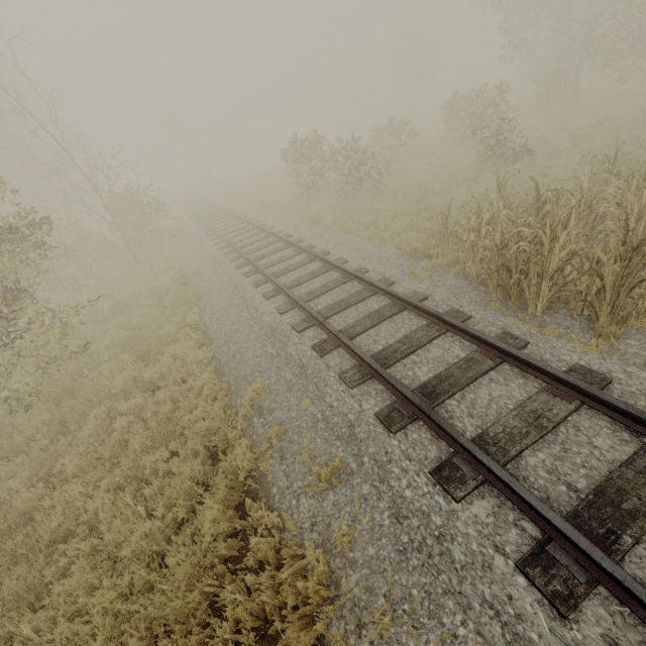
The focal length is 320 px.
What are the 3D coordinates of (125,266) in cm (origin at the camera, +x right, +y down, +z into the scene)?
(-945, -268, 1546)

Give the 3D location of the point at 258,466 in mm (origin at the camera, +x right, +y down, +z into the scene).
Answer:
(-915, 2053, 4609)

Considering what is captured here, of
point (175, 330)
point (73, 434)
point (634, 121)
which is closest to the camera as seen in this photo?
point (73, 434)

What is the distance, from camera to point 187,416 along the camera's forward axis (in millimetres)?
5883

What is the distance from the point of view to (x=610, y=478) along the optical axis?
3039 mm

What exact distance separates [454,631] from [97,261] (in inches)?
919

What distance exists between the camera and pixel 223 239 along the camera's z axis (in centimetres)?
1424

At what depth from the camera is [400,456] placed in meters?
3.84

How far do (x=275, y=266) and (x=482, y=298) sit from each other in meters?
6.13

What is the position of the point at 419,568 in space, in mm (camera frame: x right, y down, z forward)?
(903, 2304, 3027)

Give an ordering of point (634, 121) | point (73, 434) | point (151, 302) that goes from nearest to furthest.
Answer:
point (73, 434)
point (151, 302)
point (634, 121)

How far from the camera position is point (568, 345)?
181 inches

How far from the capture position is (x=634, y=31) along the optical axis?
56.1ft

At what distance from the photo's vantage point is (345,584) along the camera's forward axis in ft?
10.0

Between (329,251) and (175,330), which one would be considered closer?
(175,330)

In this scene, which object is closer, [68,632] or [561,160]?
[68,632]

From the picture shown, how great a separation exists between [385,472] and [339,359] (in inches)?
85.4

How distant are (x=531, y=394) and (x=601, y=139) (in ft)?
47.8

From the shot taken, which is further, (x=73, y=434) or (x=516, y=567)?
(x=73, y=434)

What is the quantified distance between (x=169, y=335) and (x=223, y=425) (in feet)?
15.2

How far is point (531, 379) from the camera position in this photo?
424 cm
